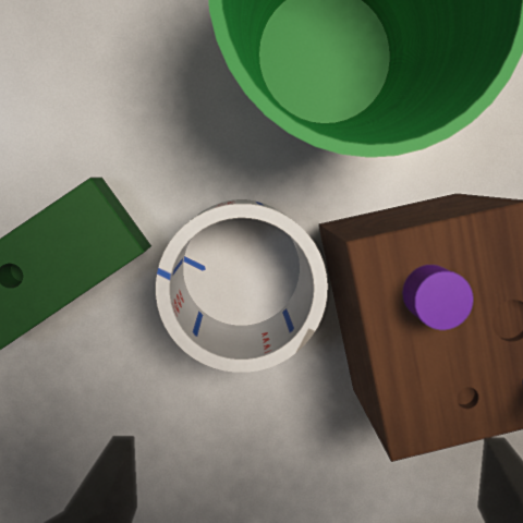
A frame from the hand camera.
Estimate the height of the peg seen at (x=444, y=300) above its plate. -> Roughly 0.6 inches
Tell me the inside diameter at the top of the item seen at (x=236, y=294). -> Roughly 1.7 inches
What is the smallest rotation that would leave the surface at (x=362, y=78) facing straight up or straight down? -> Roughly 0°
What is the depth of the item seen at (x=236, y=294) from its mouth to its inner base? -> Roughly 1.8 inches
